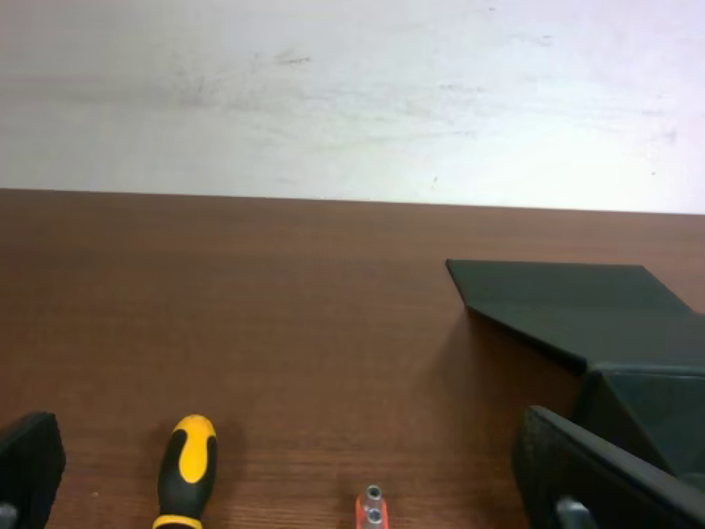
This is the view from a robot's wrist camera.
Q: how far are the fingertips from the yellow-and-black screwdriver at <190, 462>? Roughly 0.18 m.
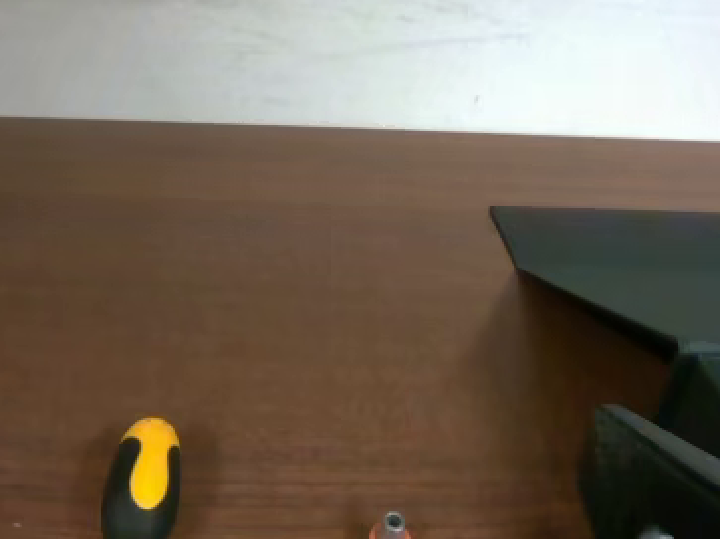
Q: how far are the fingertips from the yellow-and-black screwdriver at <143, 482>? Roughly 0.18 m.
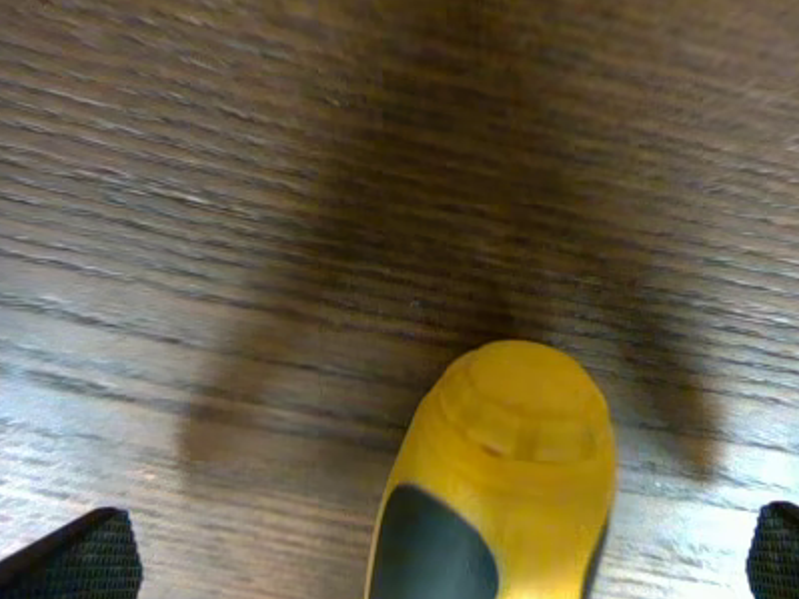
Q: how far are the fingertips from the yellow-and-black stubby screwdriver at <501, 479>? Roughly 0.03 m.
